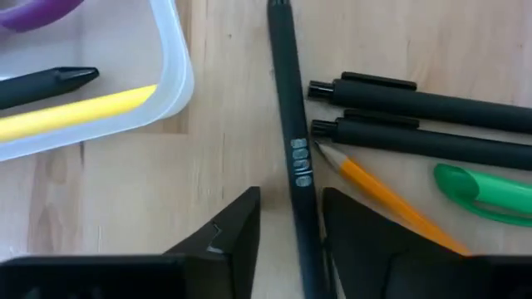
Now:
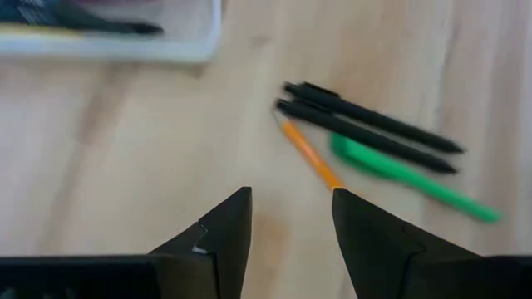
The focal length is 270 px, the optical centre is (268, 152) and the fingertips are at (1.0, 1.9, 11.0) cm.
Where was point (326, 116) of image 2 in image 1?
[413, 135]
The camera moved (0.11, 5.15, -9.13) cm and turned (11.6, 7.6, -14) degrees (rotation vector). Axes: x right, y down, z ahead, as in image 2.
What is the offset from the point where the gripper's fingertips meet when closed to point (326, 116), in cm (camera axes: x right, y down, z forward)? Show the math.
Same point in image 1: (413, 135)
Lens distortion: small
Corrected for the turn = (413, 135) rotated by (-11.6, -7.6, 14) degrees = (366, 219)
Shift in y = 219 - 116 = 103 px
Pixels from centre = 219 - 152 = 67 px
Depth = (focal length * move down - pixels from centre * move ahead) / shift = (270 * 5.15 - 67 * (-9.13)) / 103 = (1390.5 - (-611.71)) / 103 = 2002.21 / 103 = 19.4 cm
Right of the camera = (x - centre x) * depth / focal length = (326 - 268) * 19.4 / 270 = 4.2 cm
Down from the camera = (y - centre y) * depth / focal length = (116 - 152) * 19.4 / 270 = -2.6 cm
Offset = (right, down, depth) - fingertips = (4.2, -2.6, 19.4) - (1.0, 1.9, 11.0) = (3.2, -4.5, 8.4) cm
Between the fingers? no
